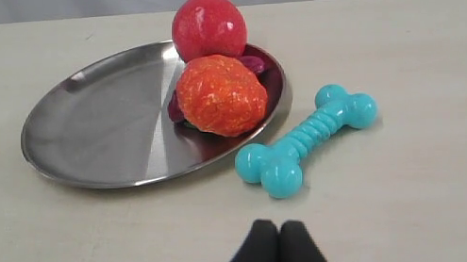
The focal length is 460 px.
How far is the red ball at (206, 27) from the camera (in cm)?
49.8
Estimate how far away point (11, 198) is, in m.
0.403
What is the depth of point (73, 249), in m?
0.346
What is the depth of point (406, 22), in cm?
57.2
